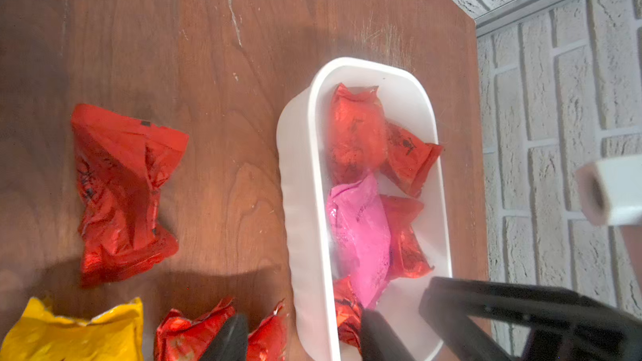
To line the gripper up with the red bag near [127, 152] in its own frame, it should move 9 cm to the left and 3 cm up.
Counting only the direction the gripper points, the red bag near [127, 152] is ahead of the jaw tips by 7 cm.
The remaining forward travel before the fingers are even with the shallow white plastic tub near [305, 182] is 11 cm.
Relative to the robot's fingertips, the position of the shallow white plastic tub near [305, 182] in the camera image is higher.
